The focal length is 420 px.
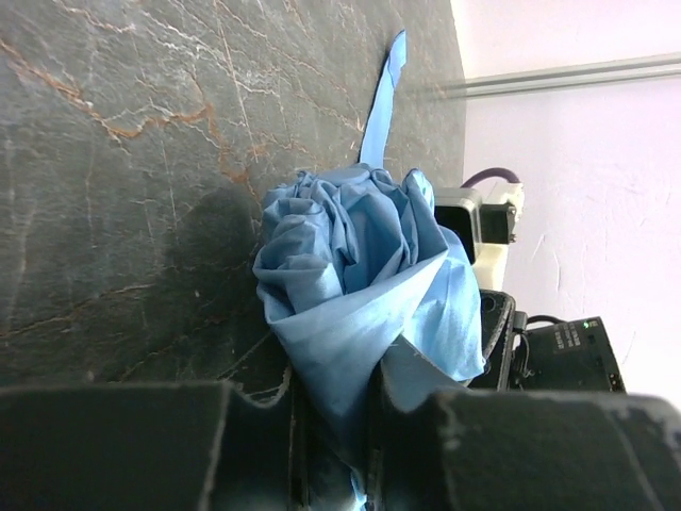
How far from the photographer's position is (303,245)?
0.10 meters

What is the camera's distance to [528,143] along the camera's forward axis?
759 mm

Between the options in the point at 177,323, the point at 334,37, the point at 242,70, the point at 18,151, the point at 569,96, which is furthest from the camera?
the point at 569,96

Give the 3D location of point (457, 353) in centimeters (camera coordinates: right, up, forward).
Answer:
(3.4, -3.0, 12.8)

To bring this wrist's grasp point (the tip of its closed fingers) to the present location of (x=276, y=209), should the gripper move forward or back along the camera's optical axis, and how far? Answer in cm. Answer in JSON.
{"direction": "back", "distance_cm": 3.3}

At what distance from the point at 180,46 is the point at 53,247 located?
70mm

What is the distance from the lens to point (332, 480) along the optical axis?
0.10 metres

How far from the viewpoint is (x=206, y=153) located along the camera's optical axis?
134mm

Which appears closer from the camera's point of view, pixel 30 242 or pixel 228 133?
pixel 30 242

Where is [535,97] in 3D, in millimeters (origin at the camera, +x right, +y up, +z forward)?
(351, 296, 770)

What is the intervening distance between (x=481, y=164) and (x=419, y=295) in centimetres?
73.9

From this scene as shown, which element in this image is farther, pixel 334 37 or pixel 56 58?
pixel 334 37

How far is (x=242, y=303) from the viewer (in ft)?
0.50

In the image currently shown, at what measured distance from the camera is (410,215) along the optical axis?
12.1 centimetres

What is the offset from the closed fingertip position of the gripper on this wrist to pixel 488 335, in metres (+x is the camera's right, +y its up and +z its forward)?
(0.071, -0.019, 0.052)

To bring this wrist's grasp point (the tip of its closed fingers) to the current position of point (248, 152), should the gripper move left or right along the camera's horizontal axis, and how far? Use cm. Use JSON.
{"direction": "left", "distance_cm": 3.5}

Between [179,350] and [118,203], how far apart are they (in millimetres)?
47

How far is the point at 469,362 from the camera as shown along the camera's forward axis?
132mm

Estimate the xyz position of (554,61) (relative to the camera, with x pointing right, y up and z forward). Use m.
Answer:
(0.365, 0.343, 0.724)

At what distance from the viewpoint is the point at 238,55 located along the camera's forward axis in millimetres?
148

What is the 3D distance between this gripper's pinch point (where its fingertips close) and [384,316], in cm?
5.7

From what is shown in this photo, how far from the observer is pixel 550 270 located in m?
0.71

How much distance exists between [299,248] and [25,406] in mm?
71

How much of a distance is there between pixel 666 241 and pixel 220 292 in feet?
2.46

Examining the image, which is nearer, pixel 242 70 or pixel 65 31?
pixel 65 31

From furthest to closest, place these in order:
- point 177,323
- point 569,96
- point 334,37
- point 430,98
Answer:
point 569,96, point 430,98, point 334,37, point 177,323

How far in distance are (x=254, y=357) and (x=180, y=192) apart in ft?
0.19
